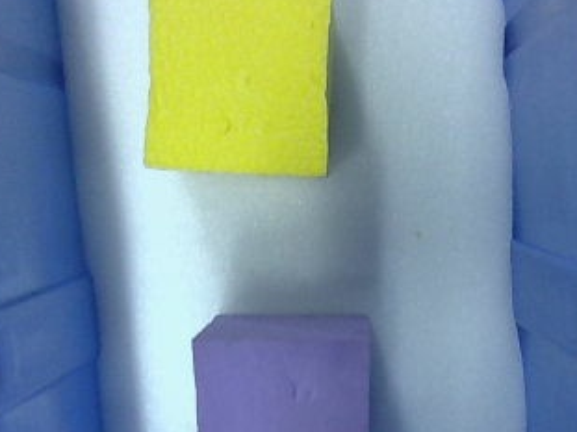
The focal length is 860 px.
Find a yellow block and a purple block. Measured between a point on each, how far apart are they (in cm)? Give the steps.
Yellow block: at (238, 75), depth: about 27.3 cm
Purple block: at (286, 410), depth: about 28.6 cm
Difference across the image: about 10.9 cm
Depth difference = 28.6 - 27.3 = 1.3 cm
Distance = sqrt(difference across the image^2 + depth difference^2) = sqrt(10.9^2 + 1.3^2) = 11.0 cm
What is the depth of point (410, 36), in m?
0.33
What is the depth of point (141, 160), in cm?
33.9
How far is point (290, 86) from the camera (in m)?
0.27
